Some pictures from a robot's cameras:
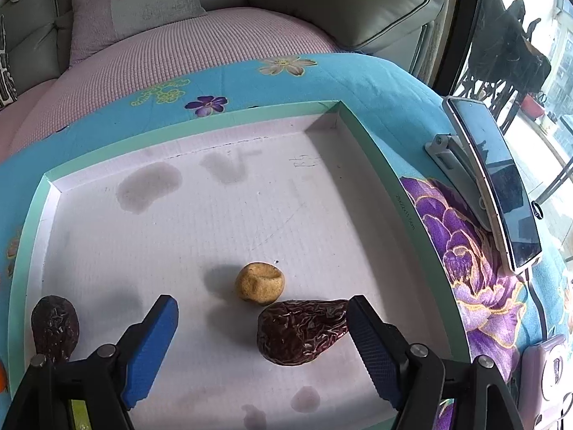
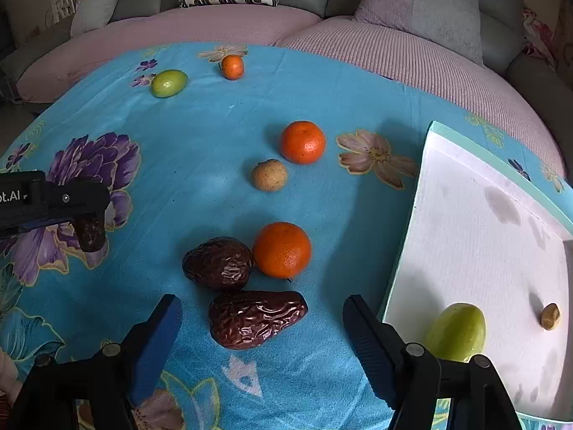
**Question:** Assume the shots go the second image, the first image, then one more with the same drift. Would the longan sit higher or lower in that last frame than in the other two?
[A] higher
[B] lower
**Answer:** [B] lower

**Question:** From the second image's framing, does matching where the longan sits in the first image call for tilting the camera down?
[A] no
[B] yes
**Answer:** [A] no

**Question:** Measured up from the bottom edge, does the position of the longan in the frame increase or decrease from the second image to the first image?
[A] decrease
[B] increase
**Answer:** [A] decrease

